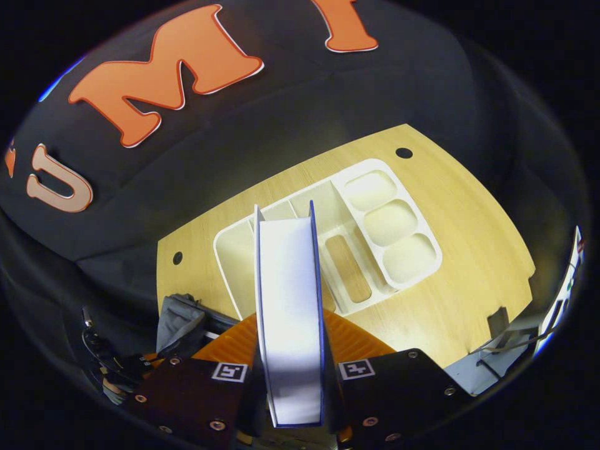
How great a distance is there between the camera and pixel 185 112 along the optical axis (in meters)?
0.296

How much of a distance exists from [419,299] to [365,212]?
9.09 inches

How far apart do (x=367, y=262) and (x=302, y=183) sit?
1.017 feet

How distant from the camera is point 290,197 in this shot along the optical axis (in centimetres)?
31.8

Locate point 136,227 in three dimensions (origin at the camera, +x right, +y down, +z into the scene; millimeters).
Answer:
(-573, 7, 532)

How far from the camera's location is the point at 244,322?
0.387 feet

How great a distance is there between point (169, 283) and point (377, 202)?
67.6 cm

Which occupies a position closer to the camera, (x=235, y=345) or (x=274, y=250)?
(x=235, y=345)

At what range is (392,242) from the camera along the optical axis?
26.0 cm

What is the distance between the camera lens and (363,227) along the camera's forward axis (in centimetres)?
27.1

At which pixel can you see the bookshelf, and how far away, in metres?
[384, 225], 0.272 metres

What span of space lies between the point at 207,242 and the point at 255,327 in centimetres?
53.0

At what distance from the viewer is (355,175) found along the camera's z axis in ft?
0.988

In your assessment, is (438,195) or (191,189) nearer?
(438,195)

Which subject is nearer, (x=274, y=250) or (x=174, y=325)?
(x=274, y=250)

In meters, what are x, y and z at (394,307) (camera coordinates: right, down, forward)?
(0.186, 0.178, 0.328)

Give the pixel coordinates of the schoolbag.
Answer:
(177,325)

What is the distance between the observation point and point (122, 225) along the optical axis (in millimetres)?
489

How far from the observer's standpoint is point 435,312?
0.286 metres
